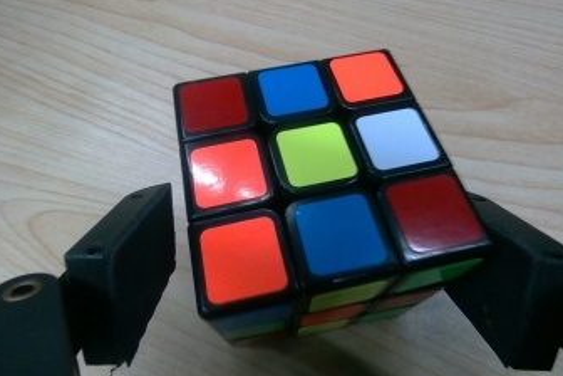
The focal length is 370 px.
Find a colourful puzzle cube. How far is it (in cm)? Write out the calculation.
Location: (334, 229)
Edge pixels: (188, 218), (452, 173)
Size in pixels = √((452 − 188)² + (218 − 173)²) = 268 px
True size ≈ 4.9 cm
Distance = focal length × true size / size in pixels = 370 × 4.9 / 268 = 6.8 cm
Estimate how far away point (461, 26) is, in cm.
18.0
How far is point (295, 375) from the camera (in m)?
0.107
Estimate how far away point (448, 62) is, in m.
0.167
